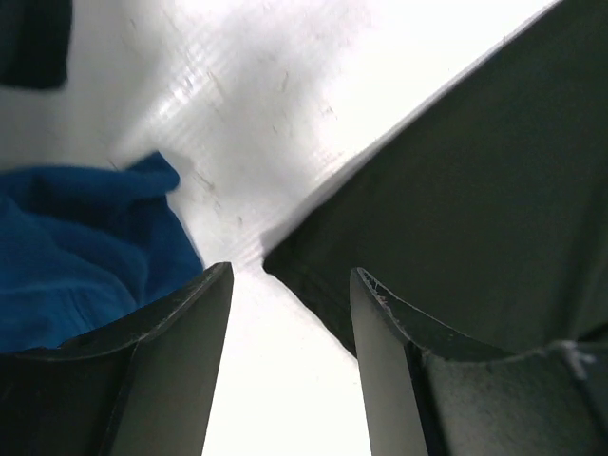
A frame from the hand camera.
(1) From this vantage point, how far off is the point at (480,33)?
Solution: 167 millimetres
(2) Depth estimate for the blue t-shirt located at (76,247), please.
Solution: 125 millimetres
(3) Say the depth of the point at (242,115).
Solution: 170 millimetres
(4) Give me the depth of the point at (148,177).
Solution: 154 millimetres
(5) What distance is there between the point at (520,269) and the blue t-shirt located at (76,247)?
Solution: 229 millimetres
(6) Please report the distance between the lens and the point at (520,269).
Solution: 222 millimetres
